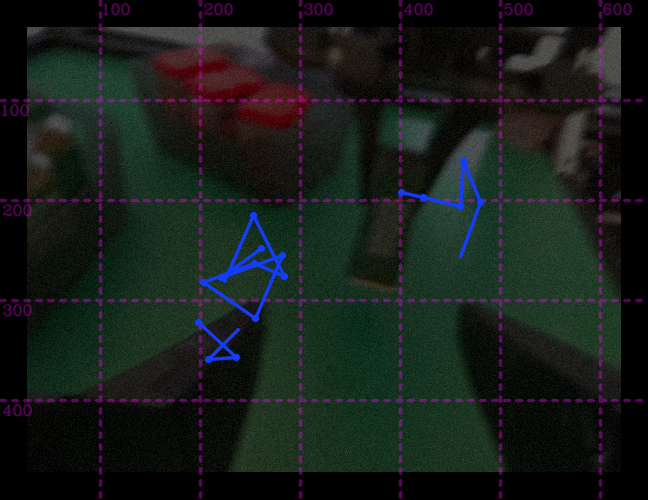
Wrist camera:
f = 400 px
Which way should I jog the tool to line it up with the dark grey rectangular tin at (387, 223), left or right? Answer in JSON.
{"answer": "right"}

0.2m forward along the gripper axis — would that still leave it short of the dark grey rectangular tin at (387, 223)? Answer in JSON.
{"answer": false}

